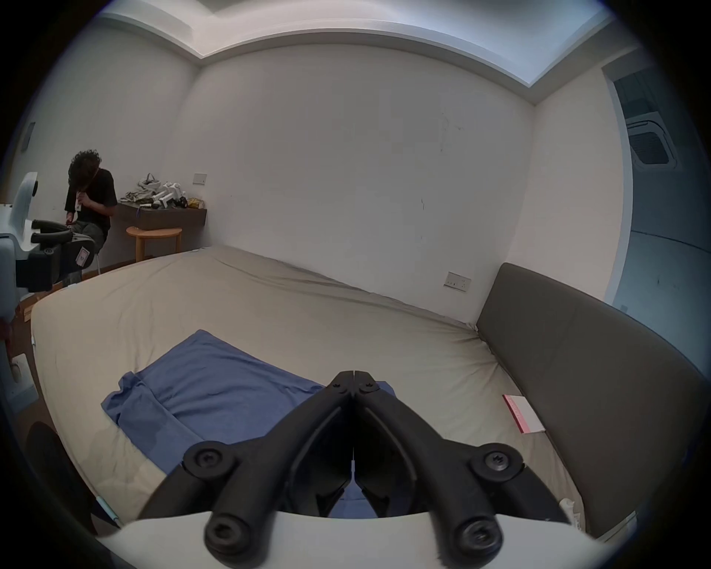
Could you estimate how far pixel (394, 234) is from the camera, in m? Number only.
1.275

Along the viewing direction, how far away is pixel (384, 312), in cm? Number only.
113.8

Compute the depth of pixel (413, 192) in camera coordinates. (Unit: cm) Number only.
118.9

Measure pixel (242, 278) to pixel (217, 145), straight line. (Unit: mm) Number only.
1265

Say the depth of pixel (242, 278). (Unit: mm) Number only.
1009

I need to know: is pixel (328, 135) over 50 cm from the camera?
Yep.

